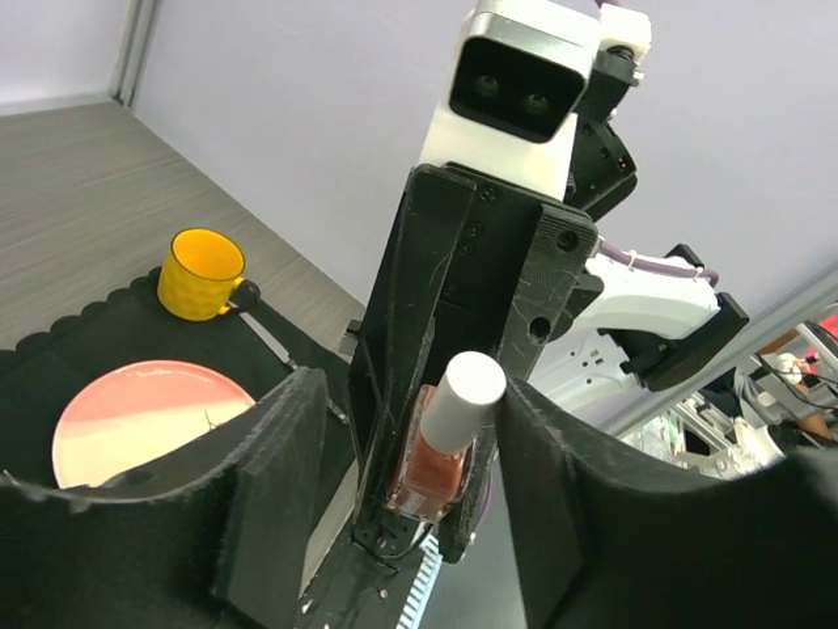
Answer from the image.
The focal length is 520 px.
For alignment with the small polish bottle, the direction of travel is right.
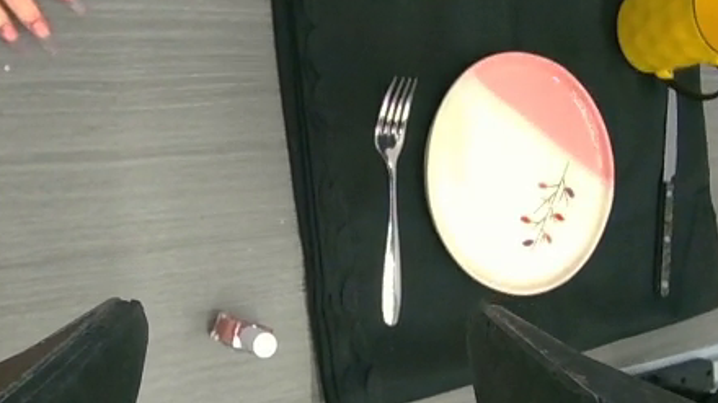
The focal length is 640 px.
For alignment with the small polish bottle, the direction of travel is left.
